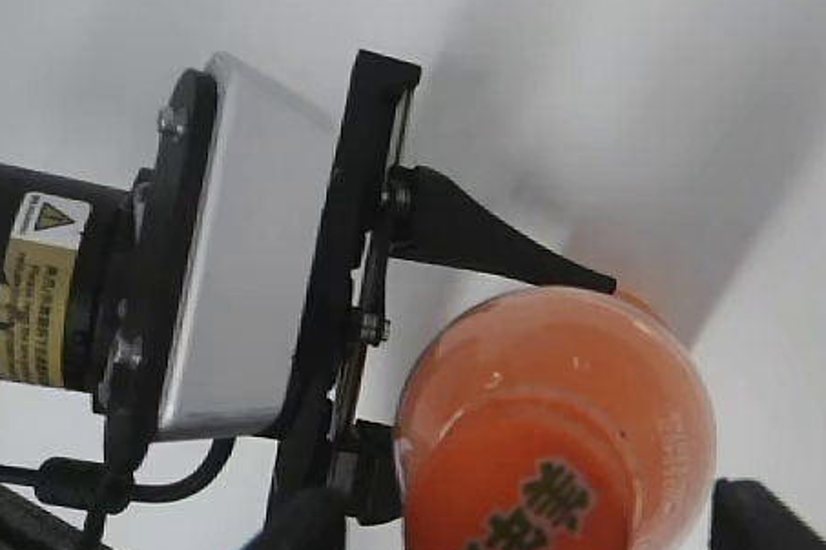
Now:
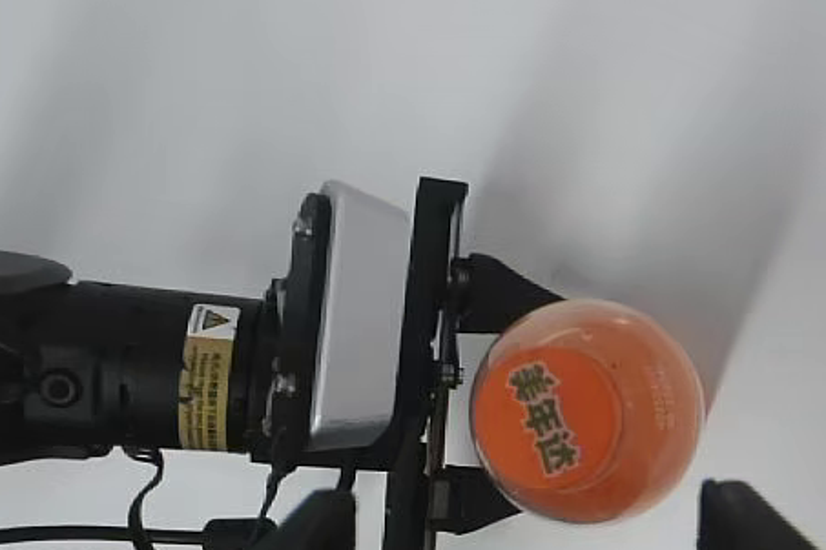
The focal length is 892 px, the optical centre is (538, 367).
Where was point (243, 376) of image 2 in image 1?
[88, 300]
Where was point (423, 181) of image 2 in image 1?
[363, 55]
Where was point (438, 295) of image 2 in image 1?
[367, 215]
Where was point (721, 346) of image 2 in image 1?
[700, 302]
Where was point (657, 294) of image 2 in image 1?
[633, 228]
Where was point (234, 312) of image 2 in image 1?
[82, 208]
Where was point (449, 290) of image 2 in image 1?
[383, 210]
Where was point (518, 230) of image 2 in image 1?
[475, 125]
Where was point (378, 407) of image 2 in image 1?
[264, 397]
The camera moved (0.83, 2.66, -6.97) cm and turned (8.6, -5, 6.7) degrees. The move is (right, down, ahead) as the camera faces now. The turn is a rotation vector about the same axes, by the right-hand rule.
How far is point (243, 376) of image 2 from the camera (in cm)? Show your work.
Match in image 1: (88, 300)
Lens distortion: small
With the camera's turn undone = (88, 300) rotated by (-8.6, 5, -6.7) degrees = (183, 481)
Disparity in y = 481 - 376 = 105 px
Pixels from centre = 481 - 367 = 114 px
Depth = (focal length · move down - pixels from centre · move ahead) / disparity = (892 · 2.66 - 114 · (-6.97)) / 105 = (2372.72 - (-794.58)) / 105 = 3167.3 / 105 = 30.2 cm
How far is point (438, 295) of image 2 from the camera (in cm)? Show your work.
Match in image 1: (367, 215)
Lens distortion: small
With the camera's turn undone = (367, 215) rotated by (-8.6, 5, -6.7) degrees = (440, 367)
Disparity in y = 367 - 295 = 72 px
Pixels from centre = 367 - 367 = 0 px
Depth = (focal length · move down - pixels from centre · move ahead) / disparity = (892 · 2.66 - 0 · (-6.97)) / 72 = (2372.72 - 0) / 72 = 2372.72 / 72 = 33.0 cm
